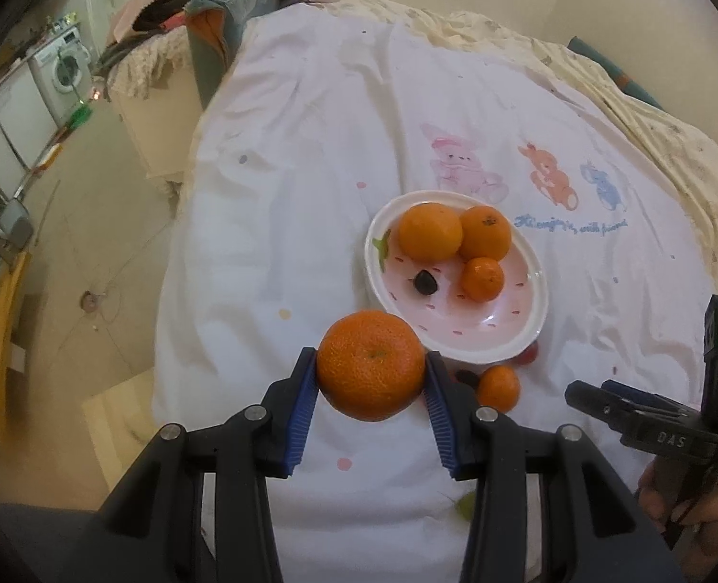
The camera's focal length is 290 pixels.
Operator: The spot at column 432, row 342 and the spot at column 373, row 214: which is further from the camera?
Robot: the spot at column 373, row 214
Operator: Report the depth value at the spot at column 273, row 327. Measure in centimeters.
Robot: 22.2 cm
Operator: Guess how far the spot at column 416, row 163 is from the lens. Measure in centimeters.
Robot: 34.2 cm
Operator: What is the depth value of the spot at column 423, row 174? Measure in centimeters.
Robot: 33.7 cm
